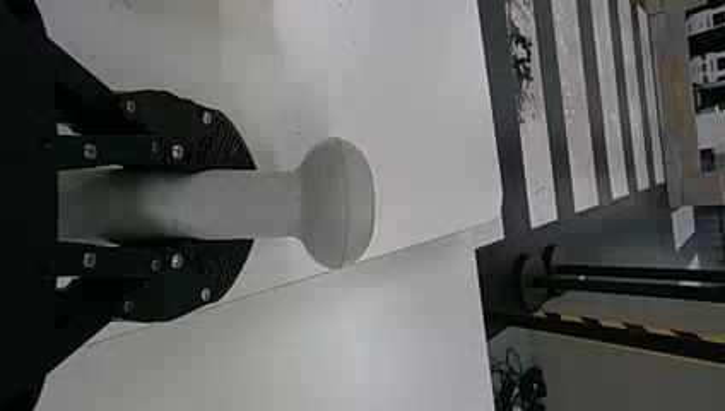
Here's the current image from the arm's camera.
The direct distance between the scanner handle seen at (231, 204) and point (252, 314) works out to 0.12 m.
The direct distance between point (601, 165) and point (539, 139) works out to 1.20 m.
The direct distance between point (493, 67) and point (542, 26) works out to 0.85 m.
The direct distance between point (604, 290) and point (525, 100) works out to 1.16 m.
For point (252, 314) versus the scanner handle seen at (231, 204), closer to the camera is the scanner handle seen at (231, 204).
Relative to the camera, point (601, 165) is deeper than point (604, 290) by 1.36 m.
